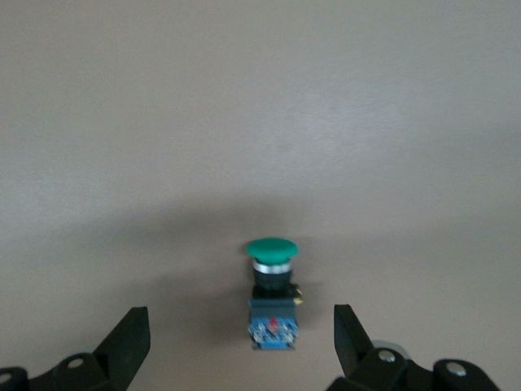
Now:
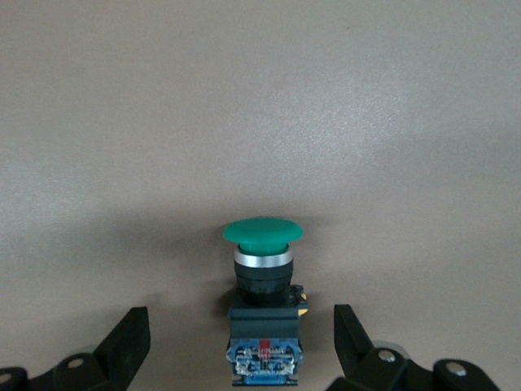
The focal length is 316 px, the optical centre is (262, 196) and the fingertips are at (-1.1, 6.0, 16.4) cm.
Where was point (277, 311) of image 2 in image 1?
[281, 301]
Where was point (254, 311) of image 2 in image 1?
[266, 301]
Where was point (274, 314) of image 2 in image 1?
[280, 303]
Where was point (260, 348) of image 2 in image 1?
[271, 325]
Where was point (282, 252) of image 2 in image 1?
[285, 263]
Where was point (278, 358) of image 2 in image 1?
[282, 331]
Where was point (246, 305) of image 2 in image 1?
[261, 297]
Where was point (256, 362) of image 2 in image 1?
[268, 334]
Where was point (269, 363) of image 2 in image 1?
[277, 335]
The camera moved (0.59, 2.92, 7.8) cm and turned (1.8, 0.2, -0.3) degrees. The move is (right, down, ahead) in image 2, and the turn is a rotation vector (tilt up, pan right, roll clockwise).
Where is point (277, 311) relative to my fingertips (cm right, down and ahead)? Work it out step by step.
In image 1: (281, 301)
Lens distortion: small
Without the rotation = (281, 301) rotated by (-1.8, -0.2, 0.3) degrees = (280, 312)
Disparity in x = 280 - 277 = 3 px, too small to triangulate
Depth ≈ 15.1 cm
Right of the camera = (x - centre x) · depth / focal length = (277 - 262) · 15.1 / 316 = 0.7 cm
Down from the camera = (y - centre y) · depth / focal length = (311 - 196) · 15.1 / 316 = 5.5 cm
Offset = (right, down, depth) - fingertips = (0.7, 5.5, 15.1) - (-1.1, 6.0, 16.4) = (1.8, -0.5, -1.3) cm
Between the fingers? yes
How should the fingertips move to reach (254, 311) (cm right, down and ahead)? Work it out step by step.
In image 1: (266, 301)
Lens distortion: small, but the point shifts too little to triangulate reliably
Depth ≈ 15.2 cm
Right of the camera = (x - centre x) · depth / focal length = (254 - 262) · 15.2 / 316 = -0.4 cm
Down from the camera = (y - centre y) · depth / focal length = (311 - 196) · 15.2 / 316 = 5.5 cm
Offset = (right, down, depth) - fingertips = (-0.4, 5.5, 15.2) - (-1.1, 6.0, 16.4) = (0.7, -0.5, -1.2) cm
Between the fingers? yes
